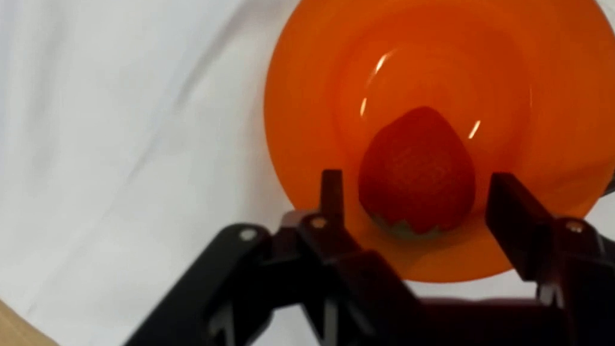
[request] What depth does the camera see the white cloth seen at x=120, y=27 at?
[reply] 21.3 cm
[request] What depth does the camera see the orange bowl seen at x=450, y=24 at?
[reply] 17.1 cm
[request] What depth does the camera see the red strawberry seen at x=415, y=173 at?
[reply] 16.2 cm
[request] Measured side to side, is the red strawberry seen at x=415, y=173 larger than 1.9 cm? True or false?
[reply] true
